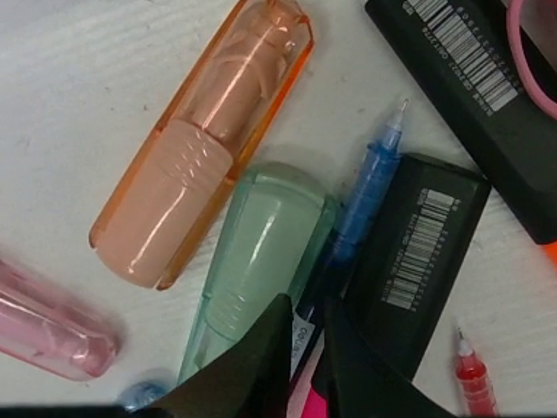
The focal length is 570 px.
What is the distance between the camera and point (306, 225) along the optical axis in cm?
14.5

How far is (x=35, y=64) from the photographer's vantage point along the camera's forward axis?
0.16 metres

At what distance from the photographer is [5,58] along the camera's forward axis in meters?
0.16

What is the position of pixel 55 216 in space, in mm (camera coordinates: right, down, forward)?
(-64, 2, 171)

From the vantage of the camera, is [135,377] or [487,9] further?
[135,377]

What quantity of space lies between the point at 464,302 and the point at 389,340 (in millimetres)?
26

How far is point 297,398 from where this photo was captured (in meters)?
0.17

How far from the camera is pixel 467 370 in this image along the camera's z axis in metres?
0.16

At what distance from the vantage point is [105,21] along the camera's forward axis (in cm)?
14.9

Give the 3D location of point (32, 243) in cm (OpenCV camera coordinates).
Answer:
(-7.3, 1.1, 17.5)

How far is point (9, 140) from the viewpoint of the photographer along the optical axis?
16.6cm

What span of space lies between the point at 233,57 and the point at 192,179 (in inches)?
1.24

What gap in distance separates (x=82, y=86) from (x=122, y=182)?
28mm

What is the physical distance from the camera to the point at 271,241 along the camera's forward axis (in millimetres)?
148

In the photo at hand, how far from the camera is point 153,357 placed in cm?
18.2

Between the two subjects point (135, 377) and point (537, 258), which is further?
point (135, 377)

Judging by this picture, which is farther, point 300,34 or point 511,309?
point 511,309

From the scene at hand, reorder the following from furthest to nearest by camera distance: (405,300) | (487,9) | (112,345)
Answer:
(112,345)
(405,300)
(487,9)

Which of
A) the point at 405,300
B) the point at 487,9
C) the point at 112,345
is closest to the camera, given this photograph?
the point at 487,9

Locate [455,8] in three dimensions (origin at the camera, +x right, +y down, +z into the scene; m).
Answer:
(0.038, -0.043, 0.121)

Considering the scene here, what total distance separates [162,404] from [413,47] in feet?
0.30

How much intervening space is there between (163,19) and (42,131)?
4.7 centimetres

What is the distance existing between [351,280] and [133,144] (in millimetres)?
70
